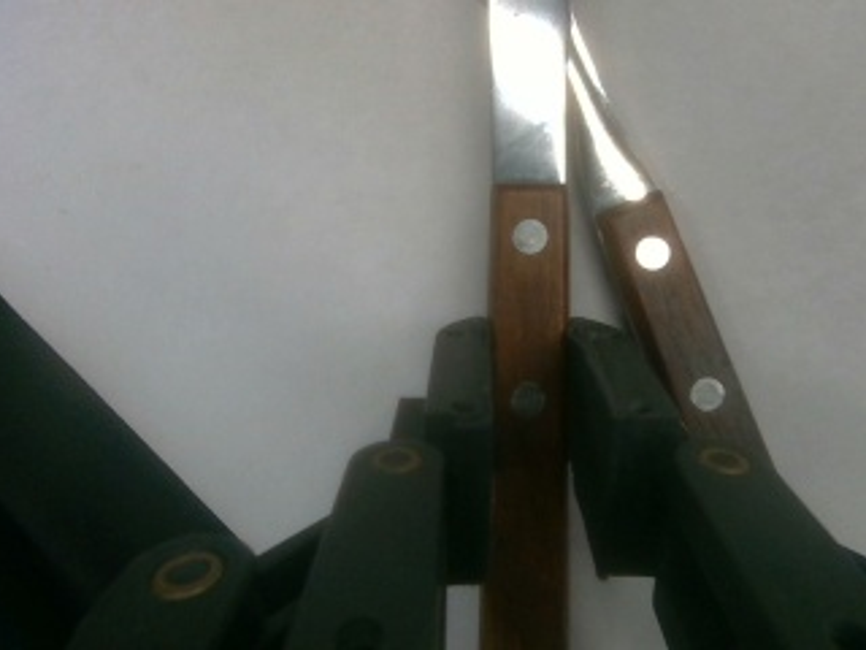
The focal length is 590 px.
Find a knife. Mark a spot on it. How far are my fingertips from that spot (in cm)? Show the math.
Where the fingertips would meet: at (522, 360), depth ≈ 11.2 cm
Knife: at (526, 580), depth ≈ 8.5 cm
Forward = object depth − fingertip depth = 8.5 − 11.2 = -2.7 cm
Right of the fingertips ≈ -0.1 cm
Down from the fingertips ≈ 3.0 cm
Total distance = √(forward² + right² + down²) = √((-2.7)² + (-0.1)² + 3.0²) = 4.0 cm
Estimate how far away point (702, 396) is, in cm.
8.9
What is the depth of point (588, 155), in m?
0.098
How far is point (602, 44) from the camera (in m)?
0.116
